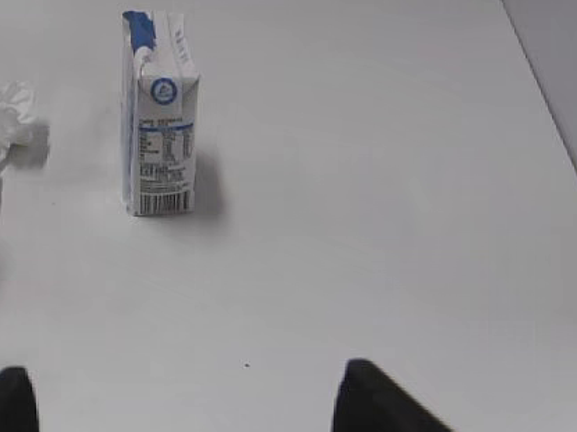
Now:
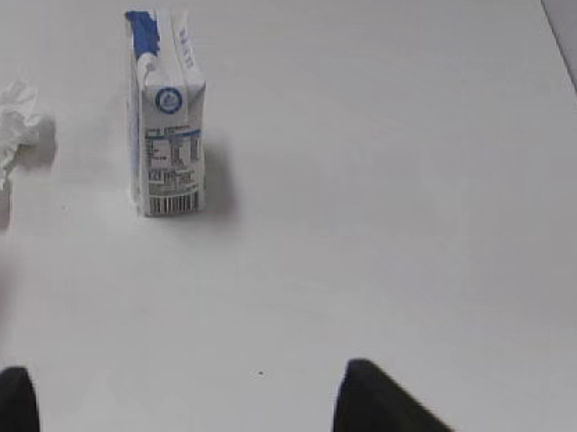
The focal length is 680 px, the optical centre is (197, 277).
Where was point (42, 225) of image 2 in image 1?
[32, 220]
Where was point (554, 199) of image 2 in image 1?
[534, 214]
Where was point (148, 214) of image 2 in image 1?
[137, 213]
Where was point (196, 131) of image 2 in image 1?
[189, 125]
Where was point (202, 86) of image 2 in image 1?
[196, 79]
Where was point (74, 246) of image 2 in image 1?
[63, 240]
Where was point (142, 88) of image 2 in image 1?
[138, 77]
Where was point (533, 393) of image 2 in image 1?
[517, 393]
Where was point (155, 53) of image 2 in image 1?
[151, 48]
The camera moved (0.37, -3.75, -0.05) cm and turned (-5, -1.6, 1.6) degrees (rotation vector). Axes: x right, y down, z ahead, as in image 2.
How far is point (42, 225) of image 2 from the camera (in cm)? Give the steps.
Same point in image 1: (32, 220)
Lens distortion: small
Corrected for the turn = (32, 220) rotated by (5, 1.6, -1.6) degrees = (48, 165)
Shift in y = 165 − 225 = -60 px
Pixels from centre = 165 − 277 = -112 px
Depth = (focal length × move down − pixels from centre × move ahead) / shift = (680 × (-3.75) − (-112) × (-0.05)) / (-60) = (-2550 − 5.6) / (-60) = -2555.6 / (-60) = 42.6 cm
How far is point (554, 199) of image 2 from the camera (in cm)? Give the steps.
Same point in image 1: (534, 214)
Lens distortion: small
Corrected for the turn = (534, 214) rotated by (5, 1.6, -1.6) degrees = (560, 142)
Shift in y = 142 − 199 = -57 px
Pixels from centre = 142 − 277 = -135 px
Depth = (focal length × move down − pixels from centre × move ahead) / shift = (680 × (-3.75) − (-135) × (-0.05)) / (-57) = (-2550 − 6.75) / (-57) = -2556.75 / (-57) = 44.9 cm
